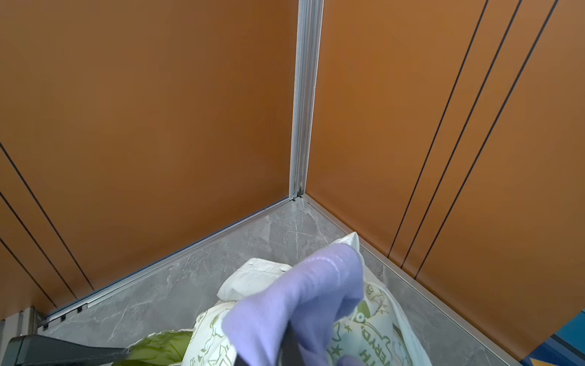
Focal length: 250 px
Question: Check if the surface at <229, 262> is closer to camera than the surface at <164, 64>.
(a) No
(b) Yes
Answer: (a) No

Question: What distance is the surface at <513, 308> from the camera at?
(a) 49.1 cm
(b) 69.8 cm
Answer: (a) 49.1 cm

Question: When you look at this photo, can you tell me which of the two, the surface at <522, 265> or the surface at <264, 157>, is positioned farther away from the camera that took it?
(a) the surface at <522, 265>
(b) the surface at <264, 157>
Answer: (b) the surface at <264, 157>

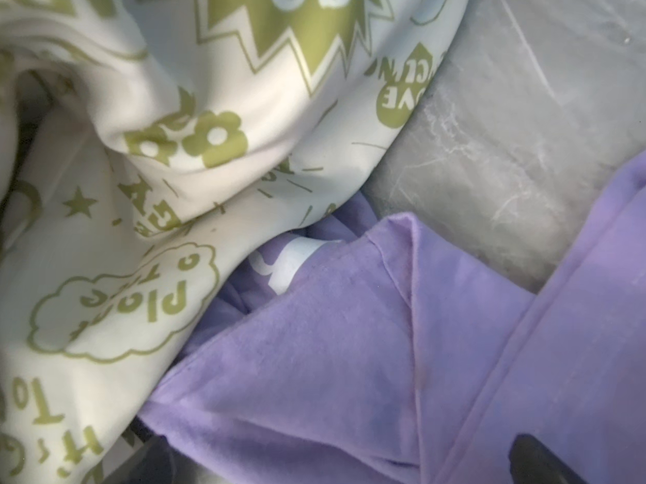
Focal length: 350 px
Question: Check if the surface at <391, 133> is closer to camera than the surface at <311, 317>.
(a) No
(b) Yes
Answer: (a) No

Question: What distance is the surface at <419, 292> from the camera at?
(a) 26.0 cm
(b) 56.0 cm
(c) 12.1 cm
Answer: (c) 12.1 cm

